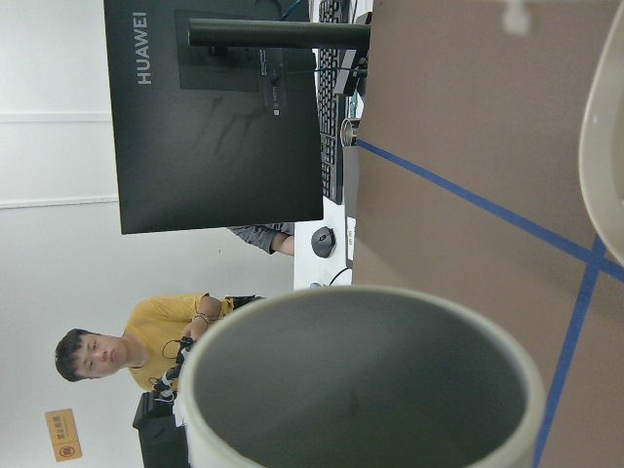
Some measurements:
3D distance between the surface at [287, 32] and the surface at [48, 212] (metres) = 2.159
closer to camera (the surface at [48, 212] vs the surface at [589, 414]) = surface at [589, 414]
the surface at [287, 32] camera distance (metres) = 0.641
